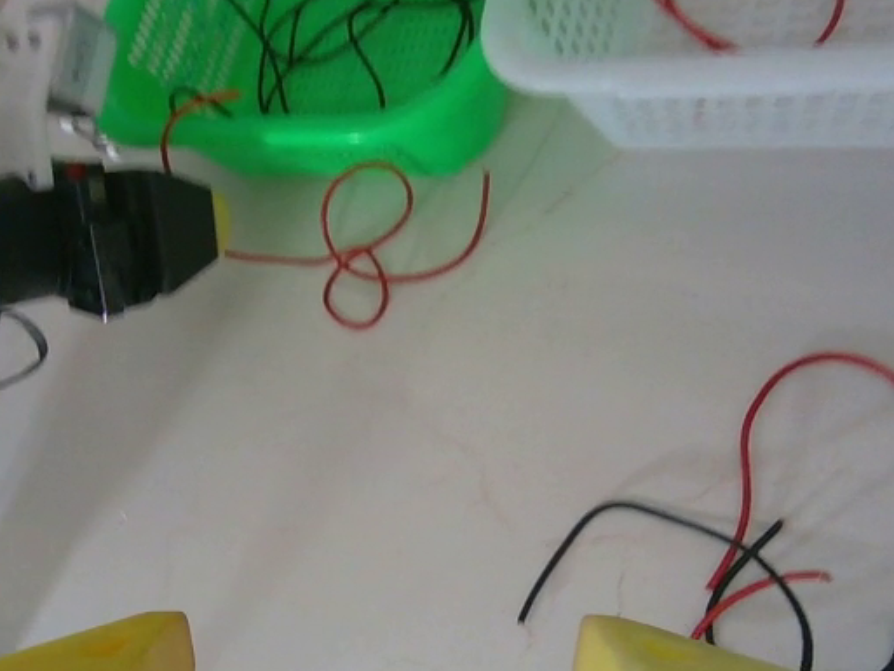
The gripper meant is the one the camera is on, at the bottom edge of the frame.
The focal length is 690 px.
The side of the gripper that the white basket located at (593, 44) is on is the right.
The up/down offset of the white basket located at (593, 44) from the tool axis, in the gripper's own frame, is 79 mm up.
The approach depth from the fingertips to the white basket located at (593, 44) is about 312 mm.
